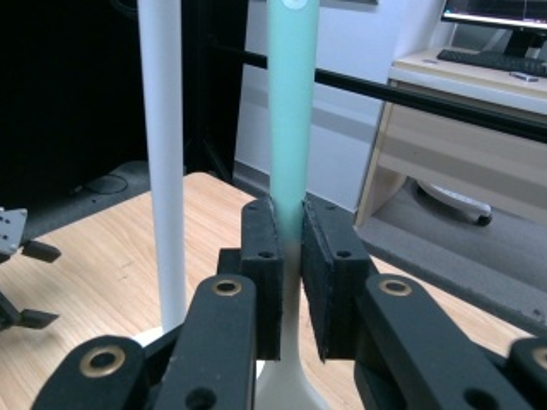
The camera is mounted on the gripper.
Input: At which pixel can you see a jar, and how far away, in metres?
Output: No jar in view, so I can't say.
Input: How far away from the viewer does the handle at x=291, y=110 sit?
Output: I'd say 0.09 m.
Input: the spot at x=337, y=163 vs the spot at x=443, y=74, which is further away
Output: The spot at x=337, y=163.
